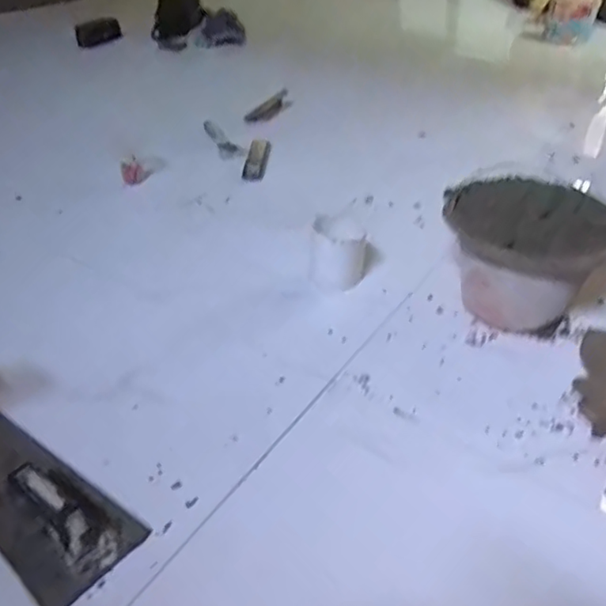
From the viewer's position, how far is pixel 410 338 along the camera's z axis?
0.882 meters

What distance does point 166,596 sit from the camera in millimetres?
571

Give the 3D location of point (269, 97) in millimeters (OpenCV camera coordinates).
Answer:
(-90, -547, 1588)

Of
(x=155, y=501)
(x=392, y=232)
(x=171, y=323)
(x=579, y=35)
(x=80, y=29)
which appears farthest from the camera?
(x=579, y=35)

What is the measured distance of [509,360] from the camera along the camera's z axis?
33.29 inches

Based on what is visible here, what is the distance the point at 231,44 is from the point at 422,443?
166.2 centimetres

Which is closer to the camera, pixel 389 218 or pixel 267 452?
pixel 267 452

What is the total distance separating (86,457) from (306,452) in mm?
257

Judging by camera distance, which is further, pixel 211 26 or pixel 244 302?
pixel 211 26

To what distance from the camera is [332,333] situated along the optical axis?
89.3 cm

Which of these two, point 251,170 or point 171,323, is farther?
point 251,170

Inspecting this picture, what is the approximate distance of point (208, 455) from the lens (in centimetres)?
70.4

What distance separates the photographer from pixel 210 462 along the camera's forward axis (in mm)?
696

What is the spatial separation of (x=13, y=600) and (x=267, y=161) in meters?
0.974

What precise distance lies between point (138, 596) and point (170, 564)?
0.131 feet

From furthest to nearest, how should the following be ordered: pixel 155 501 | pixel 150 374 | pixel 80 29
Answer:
pixel 80 29 > pixel 150 374 > pixel 155 501

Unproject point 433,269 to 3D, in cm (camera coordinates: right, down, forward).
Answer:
(22.1, -5.7, 100.7)

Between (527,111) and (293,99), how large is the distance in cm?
128.4

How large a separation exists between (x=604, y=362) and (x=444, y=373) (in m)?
0.222

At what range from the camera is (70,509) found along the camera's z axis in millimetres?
585

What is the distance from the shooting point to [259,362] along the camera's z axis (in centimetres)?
83.4

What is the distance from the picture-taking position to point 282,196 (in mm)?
1202

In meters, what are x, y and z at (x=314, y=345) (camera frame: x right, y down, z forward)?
(0.017, 0.062, 0.868)
